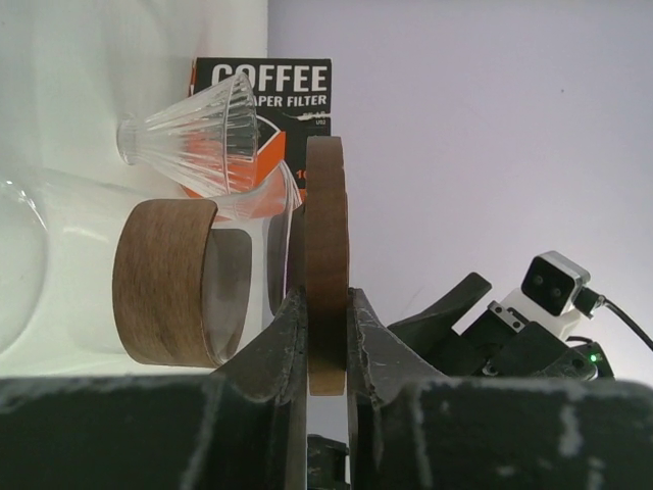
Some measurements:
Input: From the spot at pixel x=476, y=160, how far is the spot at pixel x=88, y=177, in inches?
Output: 29.0 in
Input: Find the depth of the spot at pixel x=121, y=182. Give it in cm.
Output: 29.3 cm
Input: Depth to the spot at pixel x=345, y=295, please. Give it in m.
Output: 0.126 m
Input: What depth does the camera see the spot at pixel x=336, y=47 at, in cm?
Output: 83.2 cm
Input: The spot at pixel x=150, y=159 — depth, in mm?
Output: 291 mm
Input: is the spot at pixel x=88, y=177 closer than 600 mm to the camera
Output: yes
